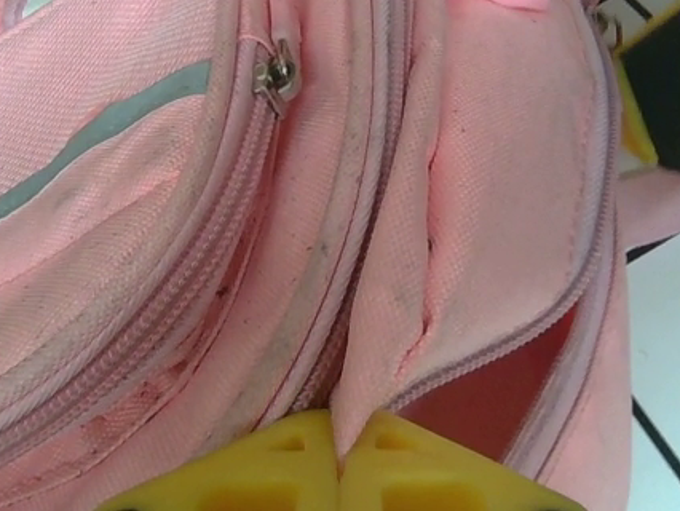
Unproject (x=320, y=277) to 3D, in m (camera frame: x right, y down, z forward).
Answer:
(-0.003, 0.003, 0.096)

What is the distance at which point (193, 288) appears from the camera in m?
0.102

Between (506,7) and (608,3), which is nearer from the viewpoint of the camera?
(506,7)

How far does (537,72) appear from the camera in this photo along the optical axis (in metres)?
0.114

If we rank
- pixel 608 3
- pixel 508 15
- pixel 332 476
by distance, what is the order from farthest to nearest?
pixel 608 3 → pixel 508 15 → pixel 332 476

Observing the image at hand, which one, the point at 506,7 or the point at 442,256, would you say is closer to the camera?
the point at 442,256

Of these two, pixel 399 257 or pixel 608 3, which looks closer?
pixel 399 257

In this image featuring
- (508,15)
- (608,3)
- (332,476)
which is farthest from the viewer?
(608,3)

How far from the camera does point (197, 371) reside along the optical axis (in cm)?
10.7

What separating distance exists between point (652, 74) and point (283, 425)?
0.137m

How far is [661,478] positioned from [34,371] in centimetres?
19.6

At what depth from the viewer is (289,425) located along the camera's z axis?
0.086 m

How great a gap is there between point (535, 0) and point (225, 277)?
0.077 m

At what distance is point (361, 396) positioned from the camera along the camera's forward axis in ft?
0.285

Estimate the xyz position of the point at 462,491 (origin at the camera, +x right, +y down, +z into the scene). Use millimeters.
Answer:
(14, 26, 72)

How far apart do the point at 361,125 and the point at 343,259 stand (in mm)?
22

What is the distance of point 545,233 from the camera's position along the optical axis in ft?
0.341

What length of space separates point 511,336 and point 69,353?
6.7 cm

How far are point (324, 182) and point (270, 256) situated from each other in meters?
0.015

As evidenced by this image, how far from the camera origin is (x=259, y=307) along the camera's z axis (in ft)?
0.341

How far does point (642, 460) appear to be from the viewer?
0.213 meters

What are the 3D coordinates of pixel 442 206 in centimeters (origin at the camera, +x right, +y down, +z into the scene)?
(1.6, -0.8, 10.0)

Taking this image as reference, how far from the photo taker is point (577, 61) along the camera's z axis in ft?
0.385
